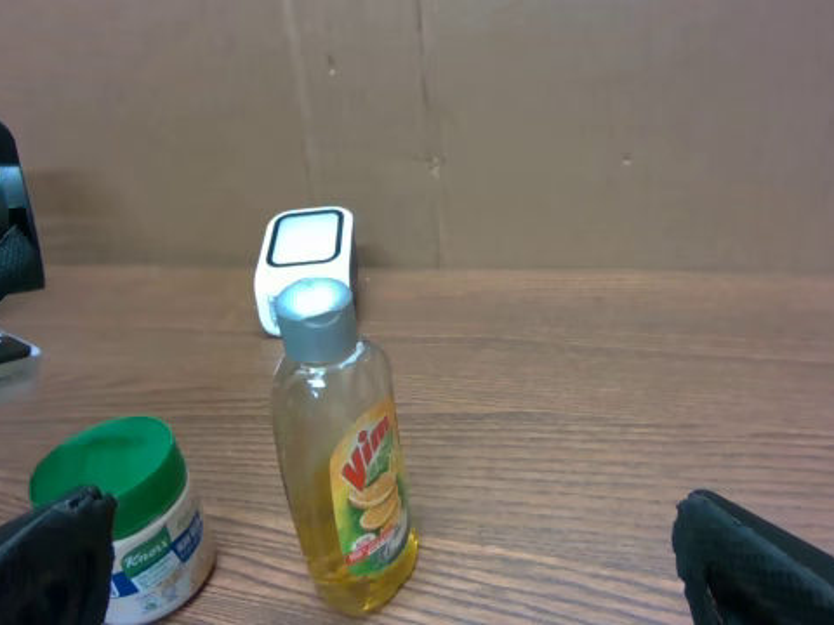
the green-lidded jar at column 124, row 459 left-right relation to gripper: left
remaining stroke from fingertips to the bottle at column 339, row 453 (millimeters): 111
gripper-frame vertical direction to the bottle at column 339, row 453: down
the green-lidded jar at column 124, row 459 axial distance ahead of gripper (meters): 0.133
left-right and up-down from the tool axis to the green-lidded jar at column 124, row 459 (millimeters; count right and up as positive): (-130, -98)
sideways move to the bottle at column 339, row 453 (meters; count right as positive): -0.028
